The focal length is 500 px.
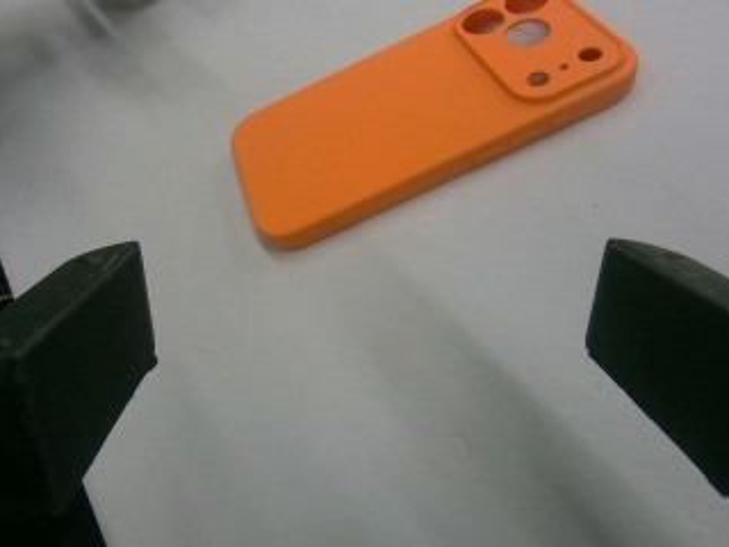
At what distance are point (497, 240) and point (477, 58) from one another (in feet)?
0.261

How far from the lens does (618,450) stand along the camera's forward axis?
12.9cm

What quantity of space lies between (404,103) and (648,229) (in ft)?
0.320

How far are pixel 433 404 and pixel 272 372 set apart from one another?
0.179 ft

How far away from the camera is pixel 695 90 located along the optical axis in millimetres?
180

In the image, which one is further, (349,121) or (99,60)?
(99,60)

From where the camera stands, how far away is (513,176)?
181 millimetres

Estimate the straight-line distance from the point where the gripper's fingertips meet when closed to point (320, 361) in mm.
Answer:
57

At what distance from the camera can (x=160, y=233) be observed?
0.212m

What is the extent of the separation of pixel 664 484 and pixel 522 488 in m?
0.032

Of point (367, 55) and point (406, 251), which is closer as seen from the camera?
point (406, 251)

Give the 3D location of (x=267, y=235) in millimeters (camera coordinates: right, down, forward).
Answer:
(-36, -14, 183)

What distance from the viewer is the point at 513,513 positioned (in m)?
0.128

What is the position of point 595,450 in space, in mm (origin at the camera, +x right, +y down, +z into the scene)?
(59, 45, 131)

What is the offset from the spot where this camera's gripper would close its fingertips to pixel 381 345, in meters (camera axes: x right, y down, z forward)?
(0.003, 0.017, 0.047)

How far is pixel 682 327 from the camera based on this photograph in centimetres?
7.7

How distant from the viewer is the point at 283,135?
20.6cm

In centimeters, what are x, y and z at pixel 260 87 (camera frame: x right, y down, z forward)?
(-5.2, -9.4, 24.6)

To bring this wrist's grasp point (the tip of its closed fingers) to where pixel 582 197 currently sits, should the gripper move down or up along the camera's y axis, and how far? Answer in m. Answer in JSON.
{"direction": "up", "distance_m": 0.032}

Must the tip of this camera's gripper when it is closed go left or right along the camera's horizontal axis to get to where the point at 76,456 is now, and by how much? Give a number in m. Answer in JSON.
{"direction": "left", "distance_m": 0.043}

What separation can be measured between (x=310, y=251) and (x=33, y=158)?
7.69 inches

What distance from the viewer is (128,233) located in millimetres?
216

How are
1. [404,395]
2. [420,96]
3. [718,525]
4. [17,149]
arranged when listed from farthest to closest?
[17,149]
[420,96]
[404,395]
[718,525]

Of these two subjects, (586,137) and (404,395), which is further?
(586,137)

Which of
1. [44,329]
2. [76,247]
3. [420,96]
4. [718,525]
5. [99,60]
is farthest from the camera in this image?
[99,60]

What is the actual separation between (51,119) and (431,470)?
0.961 feet

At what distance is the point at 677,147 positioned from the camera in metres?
0.170
